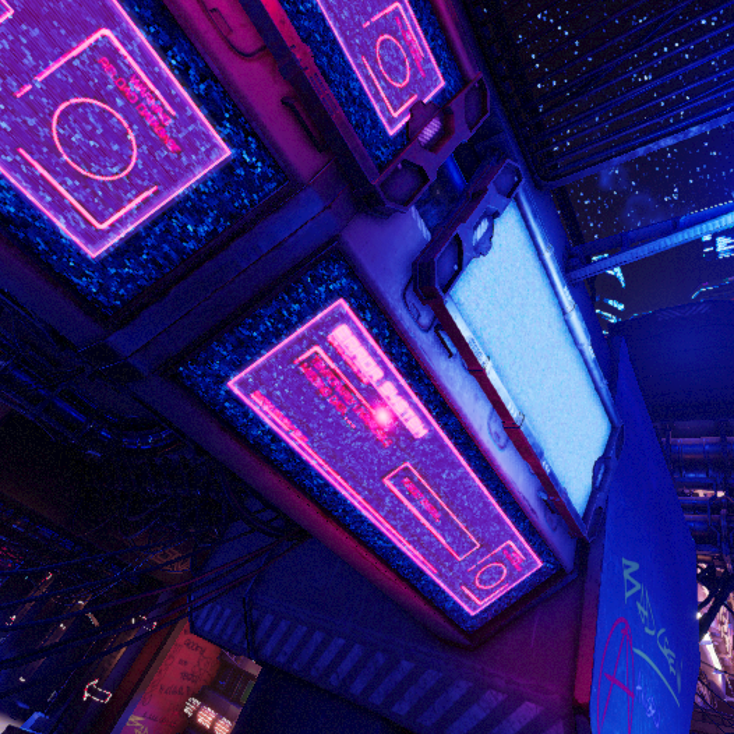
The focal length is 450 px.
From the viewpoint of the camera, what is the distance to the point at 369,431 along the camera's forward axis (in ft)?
11.8

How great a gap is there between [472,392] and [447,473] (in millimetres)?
787

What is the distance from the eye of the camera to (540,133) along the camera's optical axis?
477cm

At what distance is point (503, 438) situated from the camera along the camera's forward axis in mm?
4118

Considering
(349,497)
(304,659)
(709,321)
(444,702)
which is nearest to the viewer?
(349,497)

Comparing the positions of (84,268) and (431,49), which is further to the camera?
(431,49)

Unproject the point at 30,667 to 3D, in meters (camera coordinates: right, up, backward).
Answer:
(-23.14, -20.82, -32.03)

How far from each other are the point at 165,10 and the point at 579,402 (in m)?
4.57

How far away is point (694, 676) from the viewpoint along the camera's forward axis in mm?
8418

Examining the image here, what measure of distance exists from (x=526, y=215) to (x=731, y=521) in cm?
1323

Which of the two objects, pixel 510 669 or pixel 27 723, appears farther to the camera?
pixel 27 723

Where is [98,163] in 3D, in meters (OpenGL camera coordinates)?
(-1.40, 1.06, -2.46)

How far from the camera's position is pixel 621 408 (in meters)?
6.61

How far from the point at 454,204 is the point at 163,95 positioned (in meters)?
2.66

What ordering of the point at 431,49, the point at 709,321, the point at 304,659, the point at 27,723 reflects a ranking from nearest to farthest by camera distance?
the point at 431,49, the point at 304,659, the point at 709,321, the point at 27,723

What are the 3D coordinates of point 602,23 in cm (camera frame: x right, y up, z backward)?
(212, 308, -393)

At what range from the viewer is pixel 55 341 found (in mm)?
6188

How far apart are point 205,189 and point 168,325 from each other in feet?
2.73

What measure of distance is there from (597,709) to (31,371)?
14565 millimetres

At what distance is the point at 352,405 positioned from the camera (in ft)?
11.3

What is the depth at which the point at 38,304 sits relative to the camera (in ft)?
9.16

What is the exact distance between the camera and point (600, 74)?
428cm

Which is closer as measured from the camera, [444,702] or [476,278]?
[476,278]
